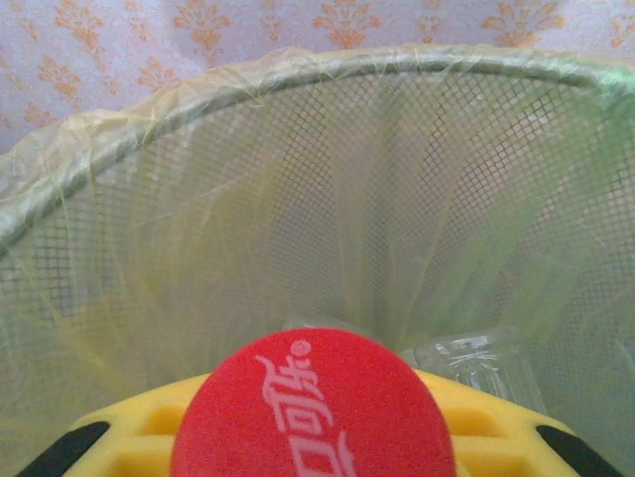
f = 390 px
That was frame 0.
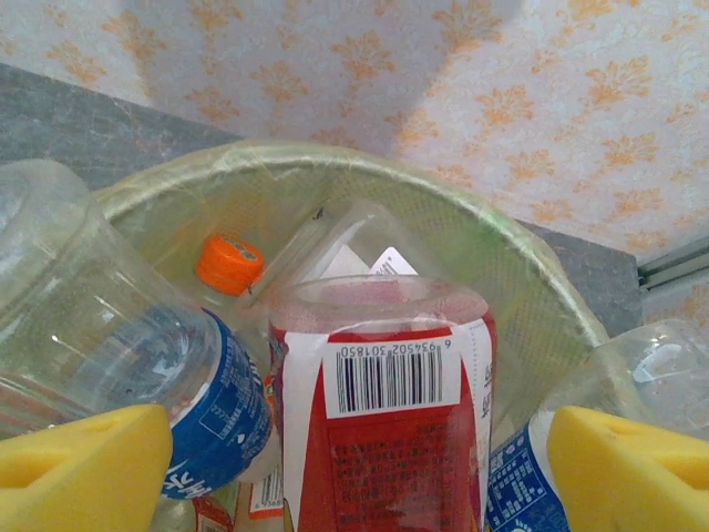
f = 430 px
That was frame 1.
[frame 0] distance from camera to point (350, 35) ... 14 in
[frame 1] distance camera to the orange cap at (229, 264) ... 8 in
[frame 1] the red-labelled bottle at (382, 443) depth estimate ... 4 in
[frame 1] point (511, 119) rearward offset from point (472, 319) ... 12 in
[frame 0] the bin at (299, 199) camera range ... 8 in
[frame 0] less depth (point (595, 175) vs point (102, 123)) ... point (102, 123)
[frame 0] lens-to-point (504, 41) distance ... 13 in
